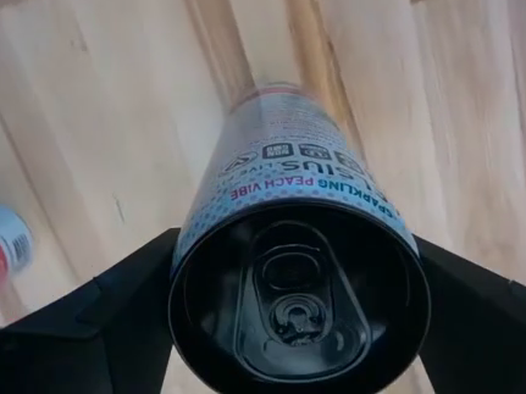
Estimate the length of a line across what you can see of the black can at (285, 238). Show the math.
Real span ≈ 4.9 cm
Edge pixels: (180, 238), (413, 238)
Span in pixels = 413 - 180 = 233 px
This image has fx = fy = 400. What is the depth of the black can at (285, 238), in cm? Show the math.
Depth = focal length × real span / span in pixels = 400 × 4.9 / 233 = 8.4 cm
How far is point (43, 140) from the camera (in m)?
0.26
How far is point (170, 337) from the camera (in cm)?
8.7
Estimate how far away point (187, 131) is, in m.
0.24
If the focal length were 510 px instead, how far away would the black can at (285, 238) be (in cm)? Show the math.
Depth = focal length × real span / span in pixels = 510 × 4.9 / 233 = 10.7 cm
